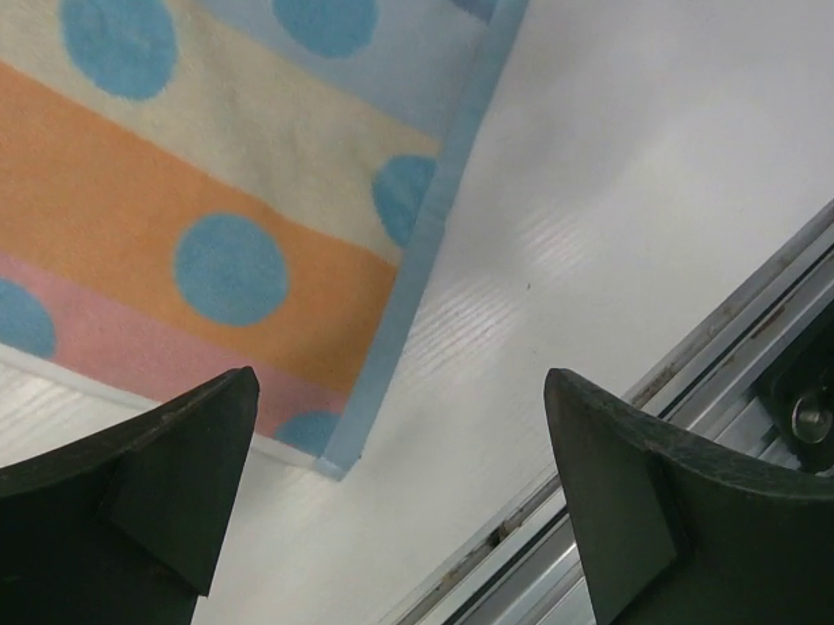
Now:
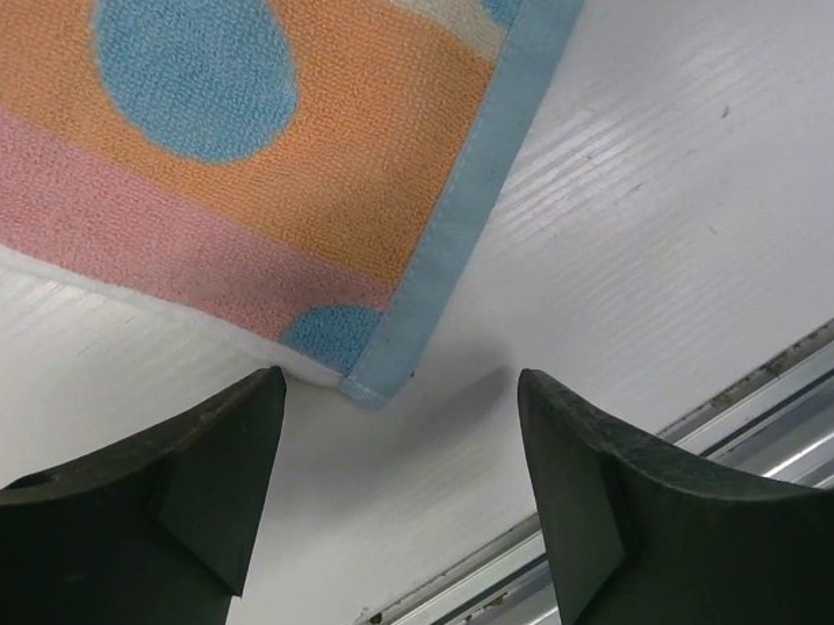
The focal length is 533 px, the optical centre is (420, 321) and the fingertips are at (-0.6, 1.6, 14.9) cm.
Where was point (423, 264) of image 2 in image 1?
[364, 382]
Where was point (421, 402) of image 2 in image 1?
[367, 477]
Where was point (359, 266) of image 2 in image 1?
[325, 385]
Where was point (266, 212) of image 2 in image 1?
[270, 355]
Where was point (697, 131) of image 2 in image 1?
[514, 297]
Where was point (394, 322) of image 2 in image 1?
[348, 420]
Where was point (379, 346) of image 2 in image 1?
[338, 436]
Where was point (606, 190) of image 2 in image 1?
[469, 332]
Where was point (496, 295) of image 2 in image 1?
[410, 400]
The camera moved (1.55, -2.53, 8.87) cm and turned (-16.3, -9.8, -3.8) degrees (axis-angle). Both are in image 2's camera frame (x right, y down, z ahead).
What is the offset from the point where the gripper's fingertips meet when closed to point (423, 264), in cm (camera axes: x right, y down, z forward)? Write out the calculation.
Same point in image 1: (364, 382)
Lens distortion: small
With the camera's turn undone = (364, 382) rotated by (16.3, 9.8, 3.8) degrees = (457, 228)
Shift in y = 228 - 264 = -36 px
Pixels from centre = 228 - 321 = -93 px
Depth = (focal length × move down - pixels from centre × move ahead) / shift = (533 × (-2.53) - (-93) × 8.87) / (-36) = (-1348.49 - (-824.91)) / (-36) = -523.58 / (-36) = 14.5 cm
Right of the camera = (x - centre x) × depth / focal length = (423 - 420) × 14.5 / 533 = 0.1 cm
Down from the camera = (y - centre y) × depth / focal length = (264 - 321) × 14.5 / 533 = -1.6 cm
Offset = (right, down, depth) - fingertips = (0.1, -1.6, 14.5) - (-0.6, 1.6, 14.9) = (0.7, -3.2, -0.4) cm
Between the fingers? no
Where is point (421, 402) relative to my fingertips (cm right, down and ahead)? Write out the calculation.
Same point in image 1: (367, 477)
Lens distortion: small
With the camera's turn undone = (367, 477) rotated by (16.3, 9.8, 3.8) degrees = (454, 320)
Shift in y = 320 - 402 = -82 px
Pixels from centre = 320 - 321 = -1 px
Depth = (focal length × move down - pixels from centre × move ahead) / shift = (533 × (-2.53) - (-1) × 8.87) / (-82) = (-1348.49 - (-8.87)) / (-82) = -1339.62 / (-82) = 16.3 cm
Right of the camera = (x - centre x) × depth / focal length = (421 - 420) × 16.3 / 533 = 0.0 cm
Down from the camera = (y - centre y) × depth / focal length = (402 - 321) × 16.3 / 533 = 2.5 cm
Offset = (right, down, depth) - fingertips = (0.0, 2.5, 16.3) - (-0.6, 1.6, 14.9) = (0.6, 0.9, 1.4) cm
Between the fingers? maybe
